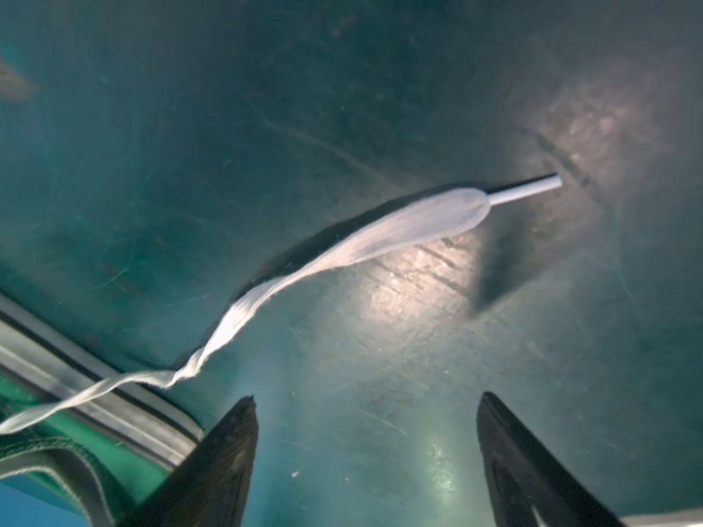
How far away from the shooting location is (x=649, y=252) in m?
0.079

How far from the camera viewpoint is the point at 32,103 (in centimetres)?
9.4

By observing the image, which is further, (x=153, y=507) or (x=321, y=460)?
(x=321, y=460)

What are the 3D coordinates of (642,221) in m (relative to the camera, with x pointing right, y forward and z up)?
(0.076, 0.075, 0.010)

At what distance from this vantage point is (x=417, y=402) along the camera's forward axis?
5.72 inches

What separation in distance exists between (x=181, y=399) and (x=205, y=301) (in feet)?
0.335

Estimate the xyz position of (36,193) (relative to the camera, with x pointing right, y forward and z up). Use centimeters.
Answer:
(-12.2, 11.8, 2.6)

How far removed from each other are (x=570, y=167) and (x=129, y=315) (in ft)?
0.627

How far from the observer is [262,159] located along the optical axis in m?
0.088

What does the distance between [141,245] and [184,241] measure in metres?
0.022

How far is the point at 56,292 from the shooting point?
0.157 meters

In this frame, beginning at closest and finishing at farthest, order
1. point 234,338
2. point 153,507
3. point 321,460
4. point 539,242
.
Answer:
point 153,507
point 539,242
point 234,338
point 321,460

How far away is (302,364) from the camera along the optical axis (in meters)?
0.147

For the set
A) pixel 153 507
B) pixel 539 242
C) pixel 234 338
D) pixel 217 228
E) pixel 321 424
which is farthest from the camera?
pixel 321 424

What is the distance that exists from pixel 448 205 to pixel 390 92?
33 mm

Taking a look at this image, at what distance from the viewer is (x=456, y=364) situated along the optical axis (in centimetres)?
12.4

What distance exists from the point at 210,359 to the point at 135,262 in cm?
6.1

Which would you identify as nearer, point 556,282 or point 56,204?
point 556,282

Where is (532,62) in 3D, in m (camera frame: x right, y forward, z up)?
(0.039, 0.061, 0.041)

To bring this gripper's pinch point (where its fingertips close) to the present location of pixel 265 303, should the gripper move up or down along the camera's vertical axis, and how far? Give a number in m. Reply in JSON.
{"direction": "up", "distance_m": 0.029}

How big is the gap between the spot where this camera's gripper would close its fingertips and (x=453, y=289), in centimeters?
4.9

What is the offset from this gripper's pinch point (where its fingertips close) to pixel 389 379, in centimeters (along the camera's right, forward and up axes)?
(1.6, 4.2, -0.5)

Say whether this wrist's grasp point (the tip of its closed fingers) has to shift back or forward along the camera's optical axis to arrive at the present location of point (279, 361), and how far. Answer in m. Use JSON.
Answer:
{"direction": "forward", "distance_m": 0.052}

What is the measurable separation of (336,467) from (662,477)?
173mm

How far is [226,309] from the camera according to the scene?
0.442ft

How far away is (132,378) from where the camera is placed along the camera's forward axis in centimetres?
18.0

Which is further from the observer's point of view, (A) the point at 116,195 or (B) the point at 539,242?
(A) the point at 116,195
